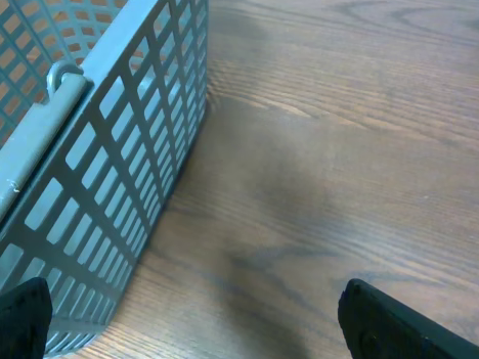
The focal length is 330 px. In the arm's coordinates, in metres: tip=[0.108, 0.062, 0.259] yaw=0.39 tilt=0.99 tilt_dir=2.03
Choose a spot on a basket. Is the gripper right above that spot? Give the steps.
Basket: pixel (54, 170)
Spot straight below the gripper: (219, 352)
Gap right in the picture ≈ -0.057 m
Gap up in the picture ≈ 0.053 m
Picture right, in the arm's axes = (cos(yaw), sin(yaw)) = (cos(0.39), sin(0.39)) = (0.925, 0.380)
Picture up, in the arm's axes = (-sin(yaw), cos(yaw)) = (-0.380, 0.925)
Move = gap right × picture right + gap up × picture up = -0.057 × (0.925, 0.380) + 0.053 × (-0.380, 0.925) = (-0.073, 0.027) m
Goal = tip + move = (0.108, 0.062) + (-0.073, 0.027) = (0.035, 0.089) m
Distance to move = √((-0.073)² + 0.027²) = 0.078 m
Lined up (within 0.02 m)? 0.078 ≥ 0.02, so no
